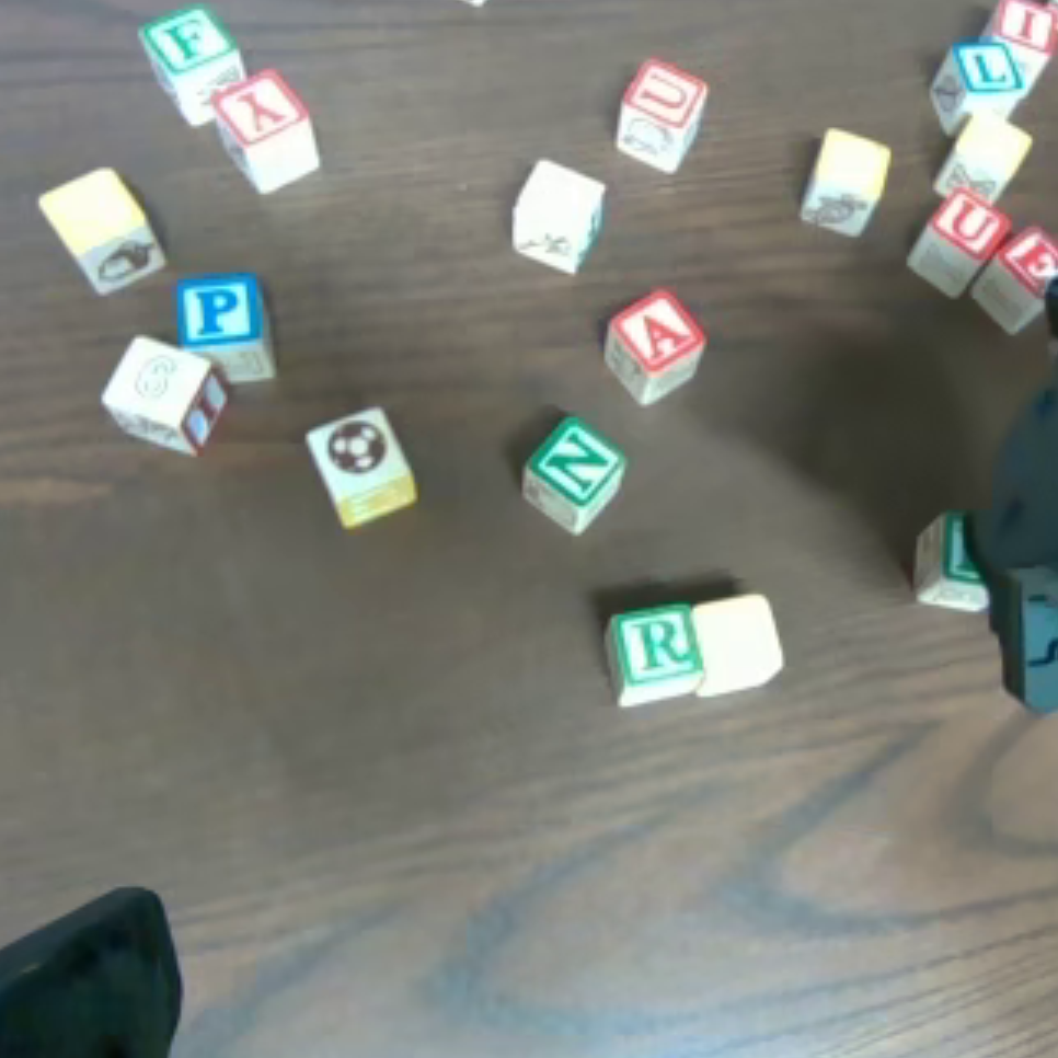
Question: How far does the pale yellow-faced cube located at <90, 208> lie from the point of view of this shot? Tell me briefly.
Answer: Close to 0.407 m.

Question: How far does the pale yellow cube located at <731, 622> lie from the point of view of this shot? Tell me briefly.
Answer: Close to 0.403 m.

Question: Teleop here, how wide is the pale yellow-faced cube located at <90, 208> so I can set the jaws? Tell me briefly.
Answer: Close to 0.031 m.

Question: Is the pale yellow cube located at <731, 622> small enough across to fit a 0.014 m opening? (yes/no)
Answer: no

